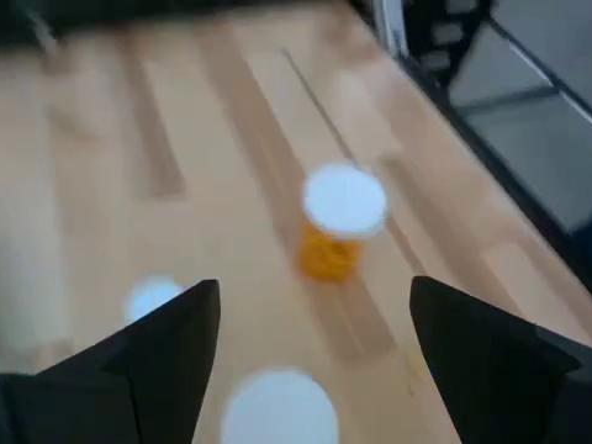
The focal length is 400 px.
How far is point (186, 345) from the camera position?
0.258 ft

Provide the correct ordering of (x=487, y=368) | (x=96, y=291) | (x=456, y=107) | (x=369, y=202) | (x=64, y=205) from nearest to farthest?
(x=487, y=368) → (x=369, y=202) → (x=96, y=291) → (x=64, y=205) → (x=456, y=107)

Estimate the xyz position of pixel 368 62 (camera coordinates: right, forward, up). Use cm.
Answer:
(7.1, 40.4, 16.0)

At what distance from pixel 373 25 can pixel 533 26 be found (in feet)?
5.631

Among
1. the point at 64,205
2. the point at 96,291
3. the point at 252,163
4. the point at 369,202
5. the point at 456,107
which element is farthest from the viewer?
the point at 456,107

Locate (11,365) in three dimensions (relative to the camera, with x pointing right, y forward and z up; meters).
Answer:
(-0.158, 0.211, -0.080)

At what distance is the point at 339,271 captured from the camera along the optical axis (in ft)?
0.841

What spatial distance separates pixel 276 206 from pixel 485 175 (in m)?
0.175

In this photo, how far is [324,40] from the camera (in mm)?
419

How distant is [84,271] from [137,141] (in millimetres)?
117

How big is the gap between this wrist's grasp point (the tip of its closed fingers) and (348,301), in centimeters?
15.3

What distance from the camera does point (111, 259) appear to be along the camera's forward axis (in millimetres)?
253

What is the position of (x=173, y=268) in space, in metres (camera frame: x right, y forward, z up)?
(-0.080, 0.255, -0.030)

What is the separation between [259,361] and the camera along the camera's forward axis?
23.0cm

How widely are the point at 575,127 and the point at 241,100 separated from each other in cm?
154.5

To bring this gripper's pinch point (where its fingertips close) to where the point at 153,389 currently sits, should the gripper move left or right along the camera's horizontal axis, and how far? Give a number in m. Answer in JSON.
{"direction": "left", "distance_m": 0.028}

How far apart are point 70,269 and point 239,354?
0.121 meters

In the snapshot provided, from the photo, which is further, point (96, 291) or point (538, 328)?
point (96, 291)

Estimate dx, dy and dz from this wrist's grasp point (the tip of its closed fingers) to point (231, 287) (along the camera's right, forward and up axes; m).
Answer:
(-0.046, 0.143, -0.022)

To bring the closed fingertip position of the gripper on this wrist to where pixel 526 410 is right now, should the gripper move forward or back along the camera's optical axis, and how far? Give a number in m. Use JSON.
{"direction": "back", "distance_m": 0.046}

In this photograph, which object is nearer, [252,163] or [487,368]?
[487,368]

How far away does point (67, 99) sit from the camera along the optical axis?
0.331 meters

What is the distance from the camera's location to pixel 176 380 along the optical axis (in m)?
0.074

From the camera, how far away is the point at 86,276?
0.245 meters

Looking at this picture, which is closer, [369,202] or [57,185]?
[369,202]

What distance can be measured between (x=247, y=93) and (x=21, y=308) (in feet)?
0.800

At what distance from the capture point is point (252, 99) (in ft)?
1.163
